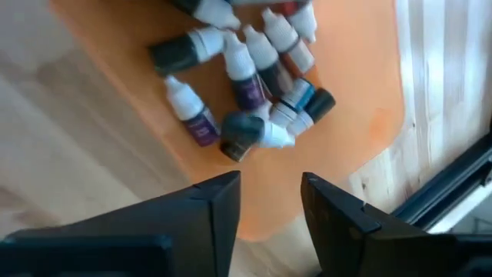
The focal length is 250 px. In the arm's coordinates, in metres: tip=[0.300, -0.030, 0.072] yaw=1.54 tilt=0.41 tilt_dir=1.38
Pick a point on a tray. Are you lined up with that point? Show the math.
Tray: at (361, 100)
Going straight down, the gripper lands at: (231, 132)
Offset right in the picture ≈ 0.136 m
Offset up in the picture ≈ 0.000 m
Picture right, in the arm's axes = (cos(yaw), sin(yaw)) = (cos(1.54), sin(1.54)) = (0.031, 1.000)
Picture up, in the arm's axes = (-sin(yaw), cos(yaw)) = (-1.000, 0.031)
Move = offset right · picture right + offset up · picture up = 0.136 · (0.031, 1.000) + 0.000 · (-1.000, 0.031) = (0.004, 0.136) m
New position = tip + move = (0.300, -0.030) + (0.004, 0.136) = (0.304, 0.106) m
Length of the move = √(0.004² + 0.136²) = 0.136 m
Lined up (within 0.02 m)? 0.136 ≥ 0.02, so no
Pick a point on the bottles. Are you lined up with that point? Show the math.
Bottles: at (246, 77)
Going straight down, the gripper lands at: (231, 132)
Offset right in the picture ≈ 0.012 m
Offset up in the picture ≈ 0.033 m
Picture right, in the arm's axes = (cos(yaw), sin(yaw)) = (cos(1.54), sin(1.54)) = (0.031, 1.000)
Picture up, in the arm's axes = (-sin(yaw), cos(yaw)) = (-1.000, 0.031)
Move = offset right · picture right + offset up · picture up = 0.012 · (0.031, 1.000) + 0.033 · (-1.000, 0.031) = (-0.033, 0.013) m
New position = tip + move = (0.300, -0.030) + (-0.033, 0.013) = (0.267, -0.017) m
Length of the move = √((-0.033)² + 0.013²) = 0.035 m
Lined up (within 0.02 m)? 0.035 ≥ 0.02, so no
